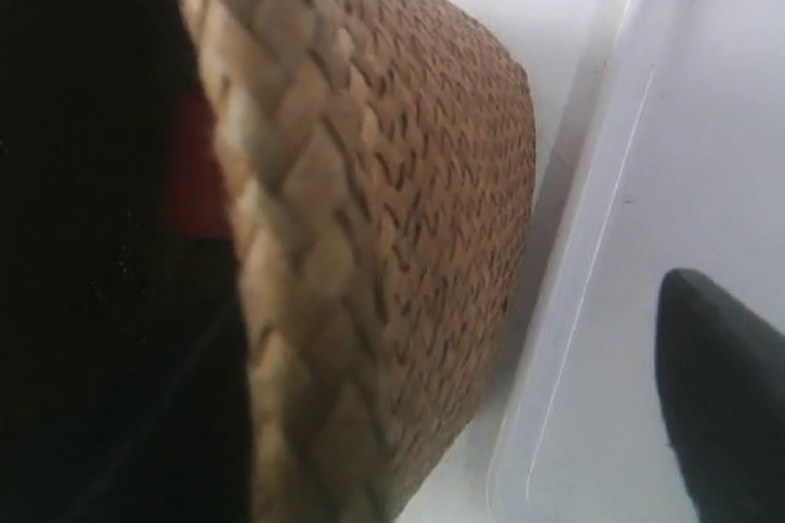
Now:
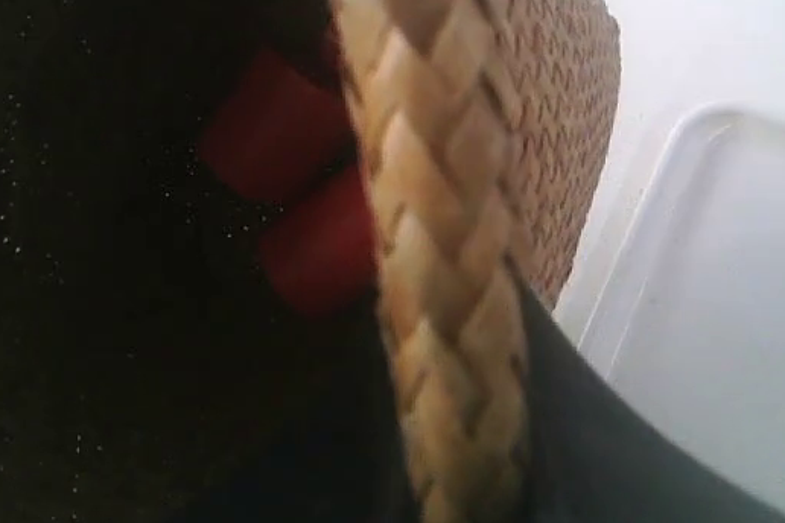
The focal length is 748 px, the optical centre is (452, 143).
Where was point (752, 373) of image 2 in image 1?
[746, 272]
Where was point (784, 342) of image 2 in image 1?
[784, 230]
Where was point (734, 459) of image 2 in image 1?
hidden
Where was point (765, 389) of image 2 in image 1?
[764, 290]
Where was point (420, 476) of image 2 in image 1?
on the gripper
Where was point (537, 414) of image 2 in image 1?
on the gripper
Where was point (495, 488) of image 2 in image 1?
on the gripper
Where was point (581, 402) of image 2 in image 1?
on the gripper
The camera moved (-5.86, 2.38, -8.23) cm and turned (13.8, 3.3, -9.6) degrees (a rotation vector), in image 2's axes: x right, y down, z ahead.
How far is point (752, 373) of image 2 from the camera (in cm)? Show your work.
Match in image 1: (746, 272)
Lens distortion: small
Without the rotation = (746, 272) rotated by (-13.8, -3.3, 9.6) degrees = (677, 512)
Shift in y = 512 - 373 = 139 px
Pixels from centre = 512 - 143 = 369 px
Depth = (focal length × move down - pixels from centre × move ahead) / shift = (748 × 2.38 - 369 × (-8.23)) / 139 = (1780.24 - (-3036.87)) / 139 = 4817.11 / 139 = 34.7 cm
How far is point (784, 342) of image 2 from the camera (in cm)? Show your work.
Match in image 1: (784, 230)
Lens distortion: small
Without the rotation = (784, 230) rotated by (-13.8, -3.3, 9.6) degrees = (719, 471)
Shift in y = 471 - 342 = 129 px
Pixels from centre = 471 - 143 = 328 px
Depth = (focal length × move down - pixels from centre × move ahead) / shift = (748 × 2.38 - 328 × (-8.23)) / 129 = (1780.24 - (-2699.44)) / 129 = 4479.68 / 129 = 34.7 cm
